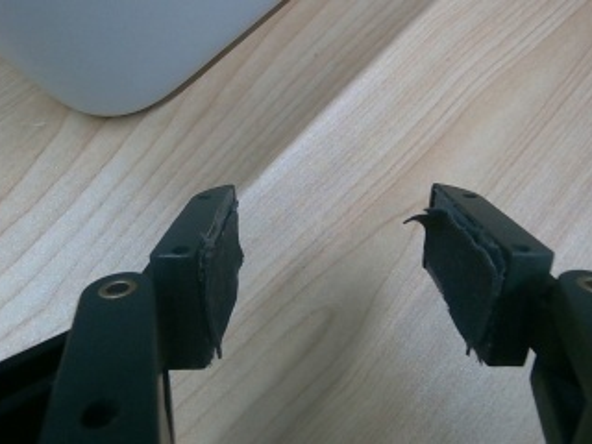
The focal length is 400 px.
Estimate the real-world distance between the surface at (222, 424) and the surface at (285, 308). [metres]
around 0.037 m
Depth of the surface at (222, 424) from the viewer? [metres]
around 0.115 m
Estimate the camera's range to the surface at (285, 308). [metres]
around 0.125 m
